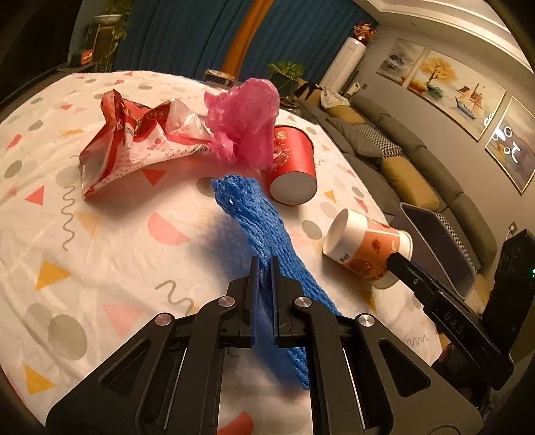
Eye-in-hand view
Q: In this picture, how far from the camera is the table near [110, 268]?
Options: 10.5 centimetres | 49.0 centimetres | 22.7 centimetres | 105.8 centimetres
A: 10.5 centimetres
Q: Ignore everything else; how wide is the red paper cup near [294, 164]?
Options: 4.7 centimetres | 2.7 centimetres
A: 4.7 centimetres
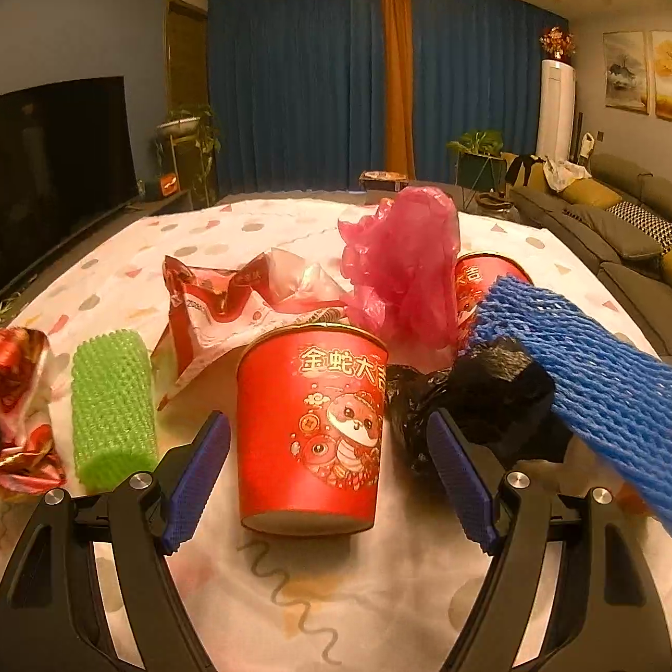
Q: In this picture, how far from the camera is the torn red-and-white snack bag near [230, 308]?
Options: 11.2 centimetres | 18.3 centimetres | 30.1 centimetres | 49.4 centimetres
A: 18.3 centimetres
